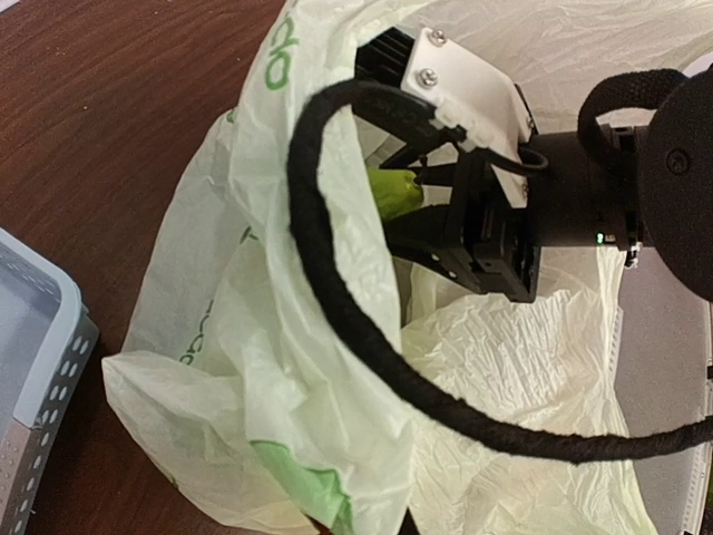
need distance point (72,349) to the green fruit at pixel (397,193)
19.7 cm
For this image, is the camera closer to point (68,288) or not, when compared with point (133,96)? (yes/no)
yes
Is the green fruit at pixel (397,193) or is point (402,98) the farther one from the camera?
the green fruit at pixel (397,193)
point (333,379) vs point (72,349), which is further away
point (72,349)
